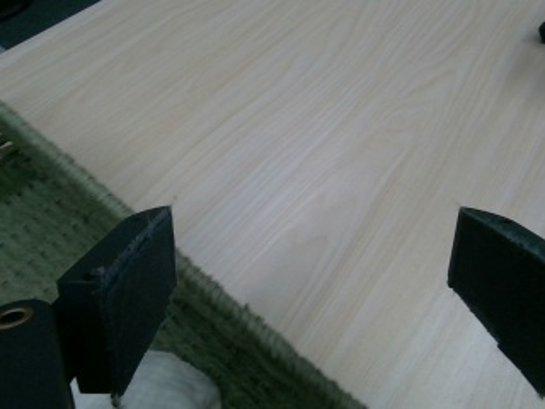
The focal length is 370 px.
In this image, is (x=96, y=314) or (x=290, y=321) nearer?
(x=96, y=314)

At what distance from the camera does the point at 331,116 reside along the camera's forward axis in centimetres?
33.4

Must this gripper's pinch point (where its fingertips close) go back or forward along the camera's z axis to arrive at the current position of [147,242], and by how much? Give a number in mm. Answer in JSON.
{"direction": "back", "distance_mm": 33}

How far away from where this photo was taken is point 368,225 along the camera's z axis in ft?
0.917

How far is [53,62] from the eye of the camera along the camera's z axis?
1.187ft

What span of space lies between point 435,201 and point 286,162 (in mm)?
123

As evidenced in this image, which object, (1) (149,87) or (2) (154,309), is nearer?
(2) (154,309)

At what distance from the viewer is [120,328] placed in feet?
0.229

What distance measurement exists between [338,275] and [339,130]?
0.134 meters

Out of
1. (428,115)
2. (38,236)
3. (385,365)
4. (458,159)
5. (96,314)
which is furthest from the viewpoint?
(428,115)

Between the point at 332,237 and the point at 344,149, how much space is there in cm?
8.5

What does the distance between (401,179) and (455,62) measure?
173mm

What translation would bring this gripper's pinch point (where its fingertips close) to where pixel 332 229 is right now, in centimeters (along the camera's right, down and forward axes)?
(3.3, 1.1, 16.4)

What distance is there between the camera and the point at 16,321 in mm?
65

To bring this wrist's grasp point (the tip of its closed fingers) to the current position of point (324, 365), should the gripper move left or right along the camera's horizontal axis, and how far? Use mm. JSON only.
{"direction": "right", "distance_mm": 20}

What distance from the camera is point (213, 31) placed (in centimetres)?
39.3

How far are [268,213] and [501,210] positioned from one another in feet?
0.612

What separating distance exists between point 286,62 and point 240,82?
5.5 cm

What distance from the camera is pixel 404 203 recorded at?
0.290 meters

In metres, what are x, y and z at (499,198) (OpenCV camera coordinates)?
(0.185, -0.005, 0.295)

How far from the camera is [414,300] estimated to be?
0.252 meters

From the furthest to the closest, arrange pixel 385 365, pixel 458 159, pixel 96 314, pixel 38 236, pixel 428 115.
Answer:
pixel 428 115 > pixel 458 159 > pixel 38 236 > pixel 385 365 > pixel 96 314

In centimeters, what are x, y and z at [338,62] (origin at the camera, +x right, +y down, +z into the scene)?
(6.7, -14.5, 37.3)

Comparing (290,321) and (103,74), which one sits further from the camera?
(103,74)

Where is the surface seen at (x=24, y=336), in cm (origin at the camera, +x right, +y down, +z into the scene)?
(-3.9, 2.1, 5.9)

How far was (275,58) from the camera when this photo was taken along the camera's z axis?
1.222 ft

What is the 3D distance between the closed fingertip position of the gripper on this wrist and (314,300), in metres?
0.150
